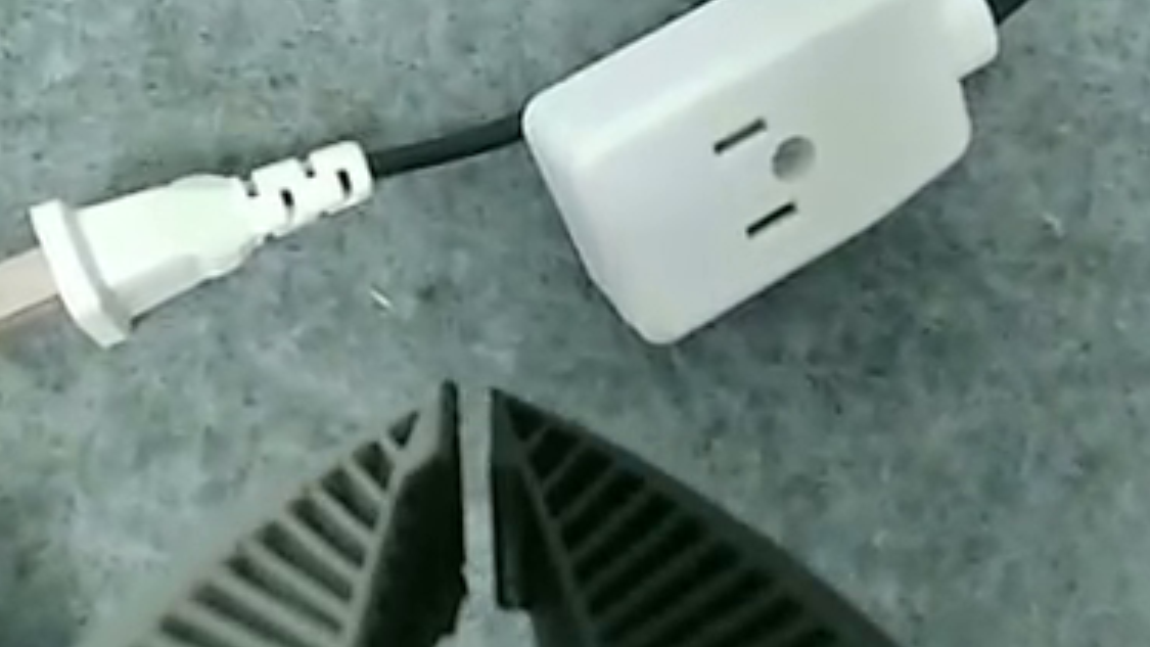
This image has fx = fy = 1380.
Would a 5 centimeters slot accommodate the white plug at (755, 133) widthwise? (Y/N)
Y.

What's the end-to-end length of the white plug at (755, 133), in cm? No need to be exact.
6 centimeters.

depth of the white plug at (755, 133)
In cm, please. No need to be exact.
16 centimeters.

